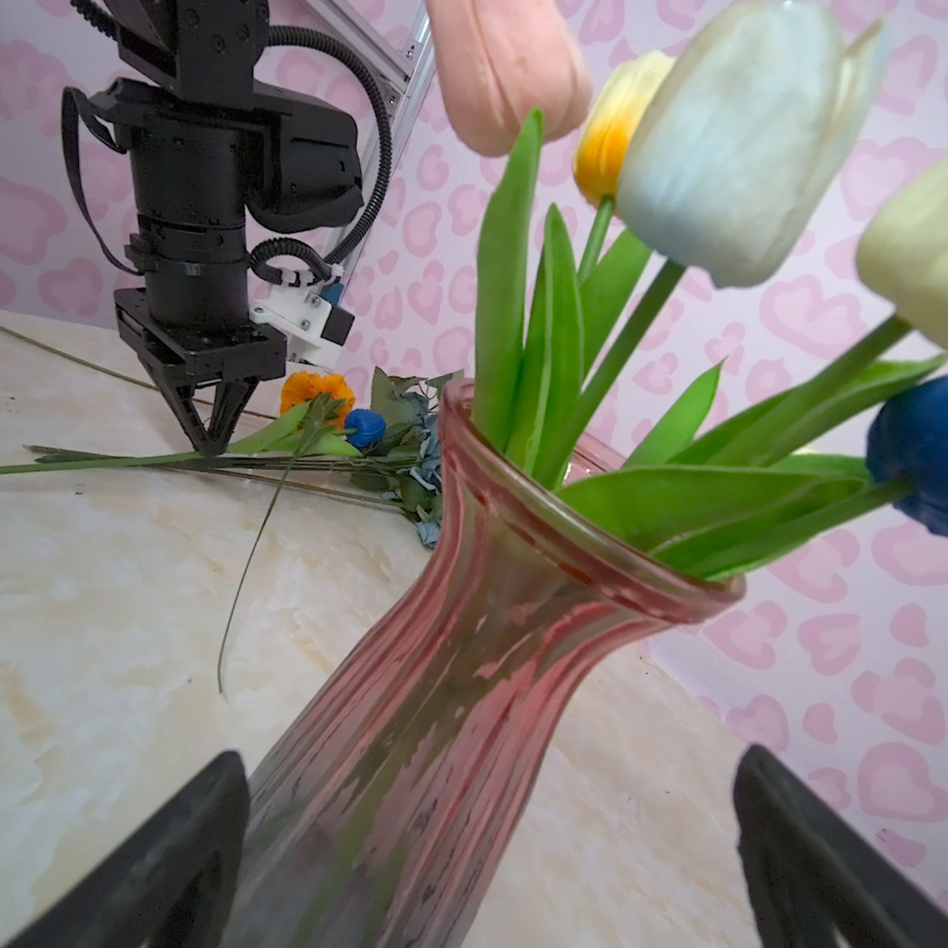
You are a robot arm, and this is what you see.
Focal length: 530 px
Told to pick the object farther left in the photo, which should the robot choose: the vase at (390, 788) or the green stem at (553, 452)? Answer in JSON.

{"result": "the vase"}

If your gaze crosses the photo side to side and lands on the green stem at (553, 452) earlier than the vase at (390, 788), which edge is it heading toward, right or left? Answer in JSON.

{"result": "left"}

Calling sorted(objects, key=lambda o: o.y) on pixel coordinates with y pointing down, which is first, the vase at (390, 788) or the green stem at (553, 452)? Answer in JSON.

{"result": "the green stem"}

